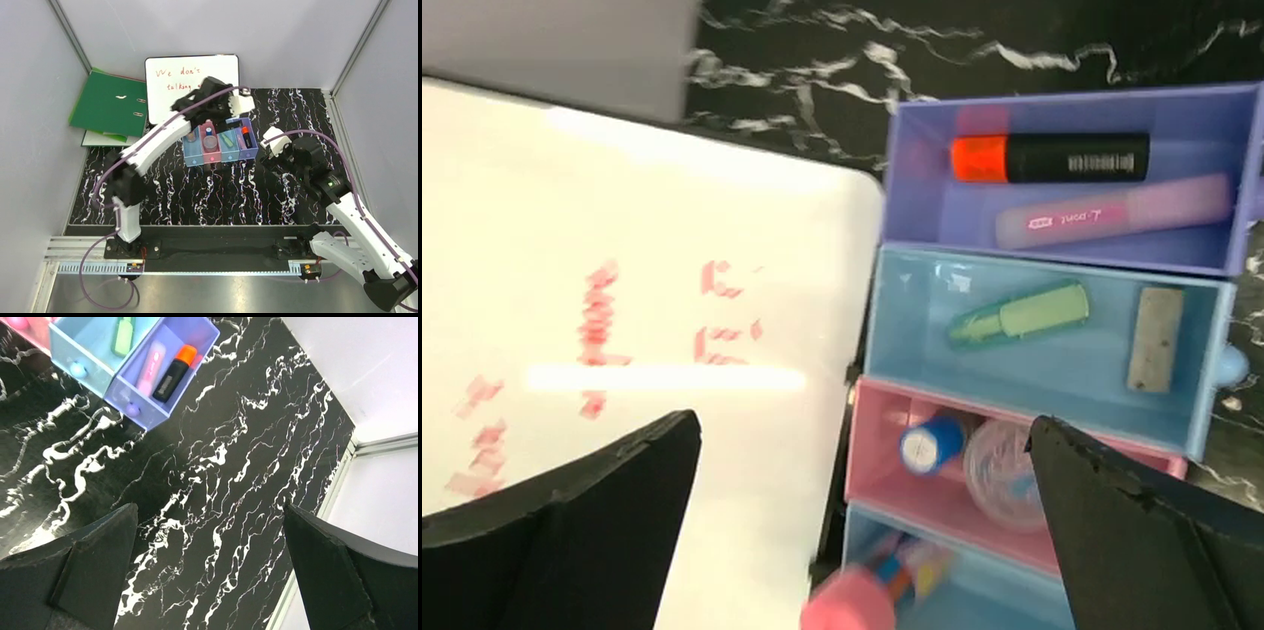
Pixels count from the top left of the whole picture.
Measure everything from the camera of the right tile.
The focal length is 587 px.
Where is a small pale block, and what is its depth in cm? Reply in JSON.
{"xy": [1155, 339], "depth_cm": 30.3}
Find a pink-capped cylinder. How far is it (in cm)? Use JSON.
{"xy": [849, 626], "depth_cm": 27.9}
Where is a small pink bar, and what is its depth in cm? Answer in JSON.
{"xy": [1110, 212], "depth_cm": 30.0}
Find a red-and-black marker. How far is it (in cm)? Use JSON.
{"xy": [1046, 161], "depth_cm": 31.5}
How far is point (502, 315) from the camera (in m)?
0.35
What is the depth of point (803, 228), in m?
0.36
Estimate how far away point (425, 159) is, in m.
0.33
